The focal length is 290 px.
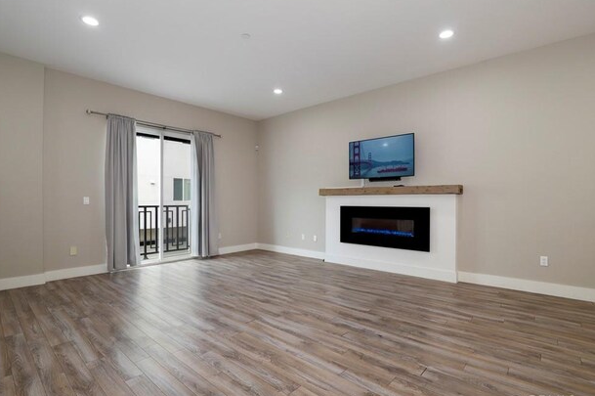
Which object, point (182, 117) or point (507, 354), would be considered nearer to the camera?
point (507, 354)

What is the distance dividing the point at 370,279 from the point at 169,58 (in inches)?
160

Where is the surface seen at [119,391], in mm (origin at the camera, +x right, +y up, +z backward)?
(-1039, -1133, -1698)

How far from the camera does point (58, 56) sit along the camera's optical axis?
12.7 ft

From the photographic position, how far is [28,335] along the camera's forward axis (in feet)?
7.96

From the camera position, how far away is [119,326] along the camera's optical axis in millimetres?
2619

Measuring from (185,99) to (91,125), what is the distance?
160 cm

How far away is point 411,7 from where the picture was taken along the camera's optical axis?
2830 mm

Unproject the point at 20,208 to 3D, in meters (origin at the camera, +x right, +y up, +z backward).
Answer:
(-3.63, -0.14, -3.86)

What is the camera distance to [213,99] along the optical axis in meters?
5.47

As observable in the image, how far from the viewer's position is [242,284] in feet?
13.0

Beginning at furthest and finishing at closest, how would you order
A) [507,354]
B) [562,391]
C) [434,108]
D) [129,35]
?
[434,108], [129,35], [507,354], [562,391]

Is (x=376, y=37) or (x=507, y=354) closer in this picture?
(x=507, y=354)

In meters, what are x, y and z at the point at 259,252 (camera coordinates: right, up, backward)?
(-0.84, -1.21, -6.41)

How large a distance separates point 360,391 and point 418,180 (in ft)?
11.4

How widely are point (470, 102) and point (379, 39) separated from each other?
5.44 ft

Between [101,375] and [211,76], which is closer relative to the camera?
[101,375]

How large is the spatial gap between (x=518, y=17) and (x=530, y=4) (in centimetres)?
20

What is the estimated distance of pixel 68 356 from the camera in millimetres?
2106

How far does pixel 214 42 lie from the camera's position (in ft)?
11.4

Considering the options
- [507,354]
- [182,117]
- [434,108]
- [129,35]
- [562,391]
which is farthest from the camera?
[182,117]

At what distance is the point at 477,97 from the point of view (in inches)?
156

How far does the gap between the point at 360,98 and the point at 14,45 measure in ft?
15.8
